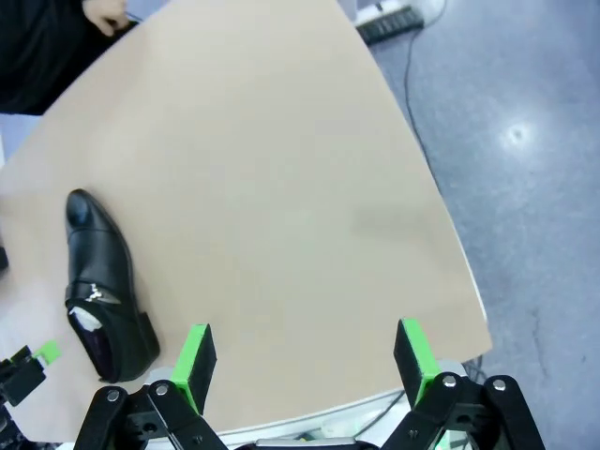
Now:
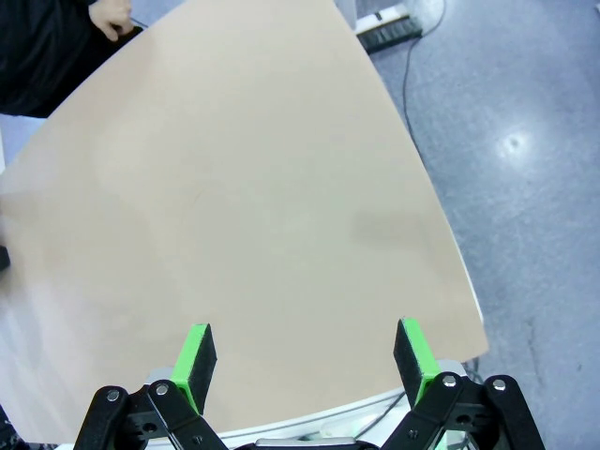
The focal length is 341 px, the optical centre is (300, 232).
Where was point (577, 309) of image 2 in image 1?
[581, 302]
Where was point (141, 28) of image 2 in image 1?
[136, 22]
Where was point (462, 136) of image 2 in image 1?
[465, 127]
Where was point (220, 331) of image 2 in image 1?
[219, 329]
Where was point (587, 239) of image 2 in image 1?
[591, 231]
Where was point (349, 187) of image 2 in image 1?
[348, 181]
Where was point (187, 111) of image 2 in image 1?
[182, 105]
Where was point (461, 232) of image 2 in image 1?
[464, 224]
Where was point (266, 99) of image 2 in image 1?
[262, 92]
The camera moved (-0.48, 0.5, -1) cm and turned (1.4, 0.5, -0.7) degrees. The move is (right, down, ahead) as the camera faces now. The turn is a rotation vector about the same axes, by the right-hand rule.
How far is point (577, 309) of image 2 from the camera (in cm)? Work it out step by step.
Match in image 1: (581, 302)
Lens distortion: too large to triangulate
Depth ≈ 108.9 cm
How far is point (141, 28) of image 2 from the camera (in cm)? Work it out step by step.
Match in image 1: (136, 22)
Lens distortion: too large to triangulate
Depth ≈ 70.4 cm
